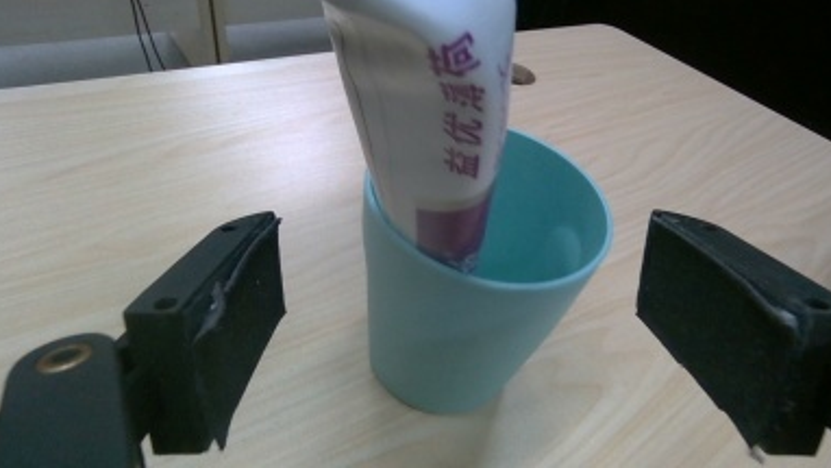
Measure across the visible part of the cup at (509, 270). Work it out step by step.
Real size ~ 7.6 cm
Edge pixels: (368, 278), (596, 266)
Size in the image = sqrt((596 - 368)**2 + (278 - 266)**2) = 228 px
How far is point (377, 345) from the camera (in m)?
0.194
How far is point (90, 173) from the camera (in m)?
0.281
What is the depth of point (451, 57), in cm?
7.3
